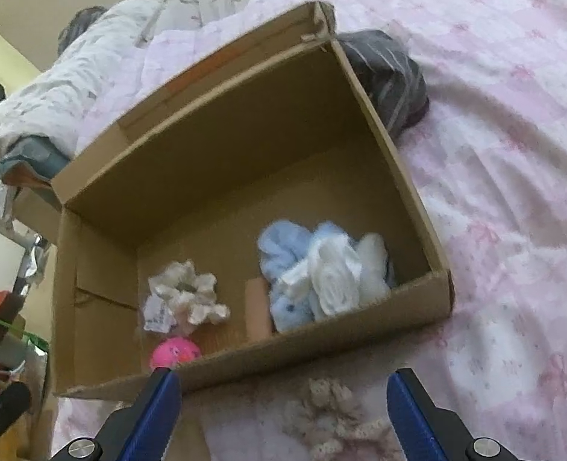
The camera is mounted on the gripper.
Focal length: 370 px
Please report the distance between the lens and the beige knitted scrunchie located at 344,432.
Around 18.3 cm.

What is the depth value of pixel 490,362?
17.0 cm.

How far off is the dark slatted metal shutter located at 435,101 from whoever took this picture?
I can't find the dark slatted metal shutter in this picture.

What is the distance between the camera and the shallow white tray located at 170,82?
This photo doesn't show any shallow white tray.

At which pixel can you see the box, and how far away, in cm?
416,200, 16.3 cm

